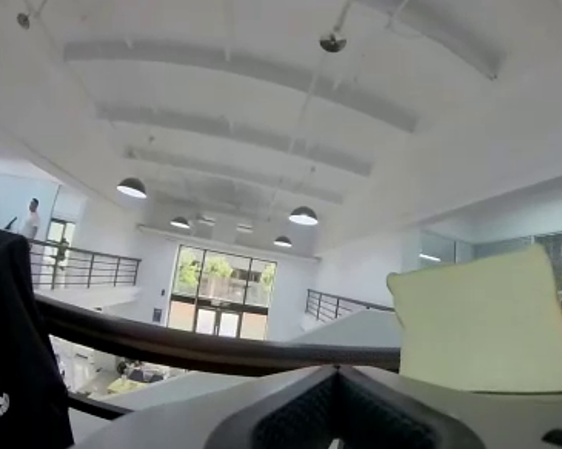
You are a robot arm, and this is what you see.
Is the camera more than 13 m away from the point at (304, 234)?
No.

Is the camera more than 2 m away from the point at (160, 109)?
Yes.

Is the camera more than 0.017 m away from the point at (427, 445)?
Yes.

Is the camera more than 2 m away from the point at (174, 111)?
Yes.

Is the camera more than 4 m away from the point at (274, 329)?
Yes.

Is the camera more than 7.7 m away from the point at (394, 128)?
No.

